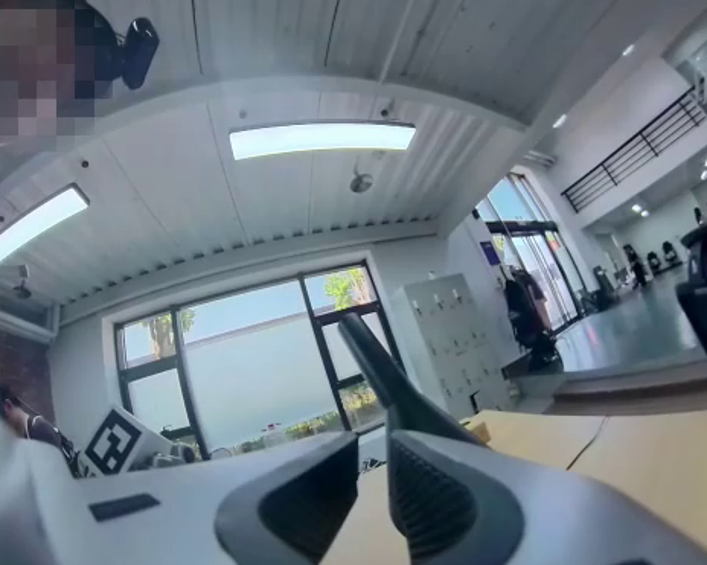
Q1. How much more remote from the camera is the point at [564, 372] than the point at [566, 456]?
A1. 1.43 metres

Q2. Estimate the distance from the camera to the point at [520, 334].
A2. 2.46 metres

Q3. Distance of the point at [308, 113] from the lens?
A3. 1.47 metres

Q4. depth from camera for the point at [358, 375]
A4. 2.63 metres

Q5. From the camera's point of view, is the point at [326, 325] more than 1.6 metres away?
A5. yes

Q6. Report the point-to-point distance between the point at [358, 375] and the point at [303, 250].
A6. 1.65 metres

Q7. How far does the point at [303, 250] lie from the point of view of this shot?
A7. 2.74 metres

